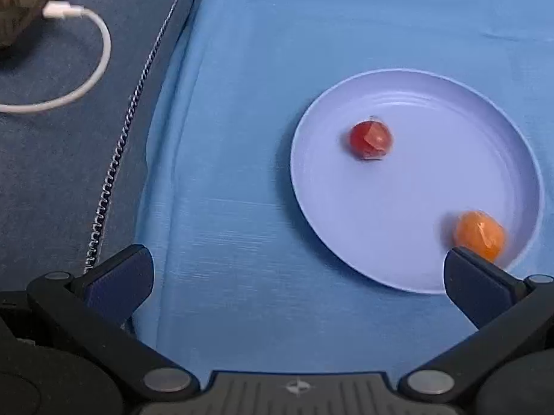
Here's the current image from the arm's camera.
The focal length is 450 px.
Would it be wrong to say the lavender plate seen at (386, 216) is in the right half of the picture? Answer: no
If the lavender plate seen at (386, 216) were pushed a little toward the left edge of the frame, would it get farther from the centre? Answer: no
